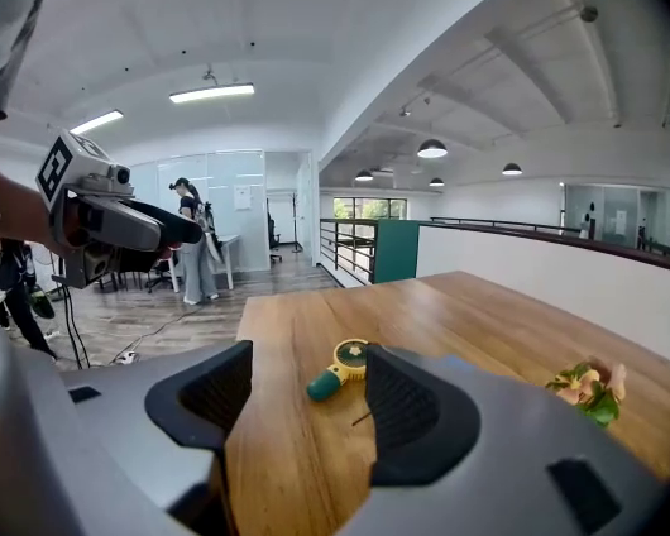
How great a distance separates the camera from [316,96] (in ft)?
9.686

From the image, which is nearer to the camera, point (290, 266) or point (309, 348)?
point (309, 348)

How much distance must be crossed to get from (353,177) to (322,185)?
0.976 meters

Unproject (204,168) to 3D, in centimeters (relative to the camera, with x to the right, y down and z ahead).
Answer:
(-251.4, -190.6, 289.5)

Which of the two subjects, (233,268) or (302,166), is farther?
(302,166)

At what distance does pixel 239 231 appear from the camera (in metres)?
3.399

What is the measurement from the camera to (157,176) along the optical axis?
2.613 metres

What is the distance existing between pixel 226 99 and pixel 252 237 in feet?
8.803

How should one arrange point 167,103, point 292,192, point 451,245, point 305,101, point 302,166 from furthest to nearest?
point 292,192 > point 302,166 > point 305,101 > point 167,103 > point 451,245

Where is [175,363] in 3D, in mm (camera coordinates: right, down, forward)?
(-55, 35, 51)

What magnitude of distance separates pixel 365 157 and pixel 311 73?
3378 mm

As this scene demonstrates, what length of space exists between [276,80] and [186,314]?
3818mm

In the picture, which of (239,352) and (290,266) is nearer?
(239,352)

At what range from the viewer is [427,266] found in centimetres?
117.3

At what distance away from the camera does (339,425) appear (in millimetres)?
244

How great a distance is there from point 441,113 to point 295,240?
5172 mm

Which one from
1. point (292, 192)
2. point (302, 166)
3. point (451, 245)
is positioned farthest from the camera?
point (292, 192)

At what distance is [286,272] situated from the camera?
3.629 meters

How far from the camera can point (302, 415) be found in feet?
0.839

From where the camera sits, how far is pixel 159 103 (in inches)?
71.17

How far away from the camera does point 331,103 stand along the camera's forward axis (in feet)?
8.271

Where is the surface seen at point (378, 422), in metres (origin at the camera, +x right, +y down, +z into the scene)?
(0.023, 0.075, 0.080)

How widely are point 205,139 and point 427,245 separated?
13.560 feet
